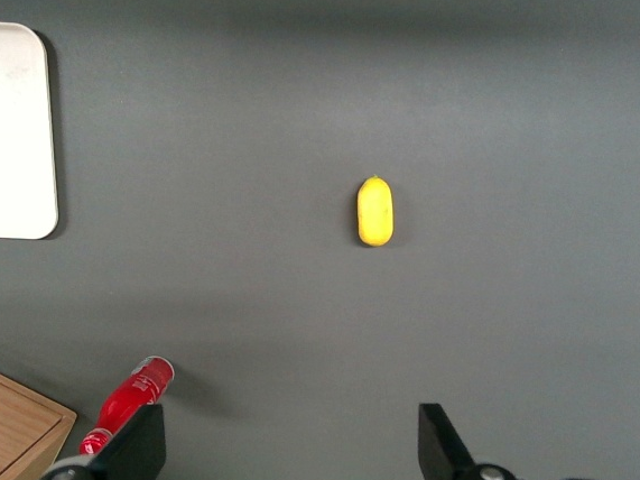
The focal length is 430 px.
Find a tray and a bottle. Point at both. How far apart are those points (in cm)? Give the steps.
Tray: pixel (0, 128), depth ≈ 55.5 cm
Bottle: pixel (130, 396), depth ≈ 52.4 cm
Gap in the image plane ≈ 38.4 cm
Depth gap = 55.5 - 52.4 = 3.1 cm
Total distance = sqrt(gap in the image plane^2 + depth gap^2) = sqrt(38.4^2 + 3.1^2) = 38.5 cm
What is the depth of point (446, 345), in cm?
62.5
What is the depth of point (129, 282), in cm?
60.1
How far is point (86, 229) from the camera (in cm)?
58.5
